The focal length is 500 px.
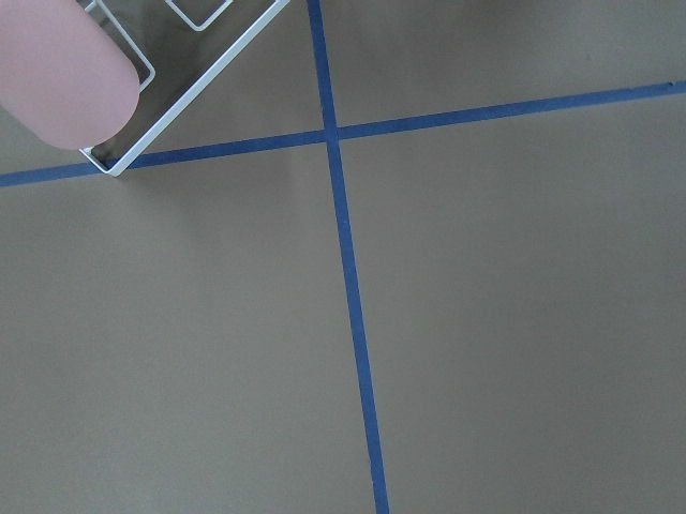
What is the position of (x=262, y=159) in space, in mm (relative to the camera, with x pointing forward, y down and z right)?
(387, -79, -63)

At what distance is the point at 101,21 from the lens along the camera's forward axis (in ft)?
1.265

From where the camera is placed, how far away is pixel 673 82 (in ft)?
1.262

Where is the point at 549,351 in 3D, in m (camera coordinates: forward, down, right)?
(0.384, 0.071, 0.158)

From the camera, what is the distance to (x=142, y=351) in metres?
0.386

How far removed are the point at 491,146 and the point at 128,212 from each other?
286mm

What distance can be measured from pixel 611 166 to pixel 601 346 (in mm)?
139

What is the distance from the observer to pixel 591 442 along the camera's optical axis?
383 mm

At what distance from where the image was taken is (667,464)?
38.2 centimetres

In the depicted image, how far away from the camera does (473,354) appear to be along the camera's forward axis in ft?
1.261

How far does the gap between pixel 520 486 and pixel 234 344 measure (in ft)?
0.807

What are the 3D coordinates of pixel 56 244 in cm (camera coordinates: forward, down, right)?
(38.8, -1.2, -22.4)

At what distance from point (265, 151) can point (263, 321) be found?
0.132m

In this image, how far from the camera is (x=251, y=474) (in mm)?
384

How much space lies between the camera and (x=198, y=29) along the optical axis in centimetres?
38.5

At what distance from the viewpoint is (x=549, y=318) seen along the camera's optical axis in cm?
38.4

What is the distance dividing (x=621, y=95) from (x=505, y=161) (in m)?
0.103

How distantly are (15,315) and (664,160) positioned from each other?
0.518 m
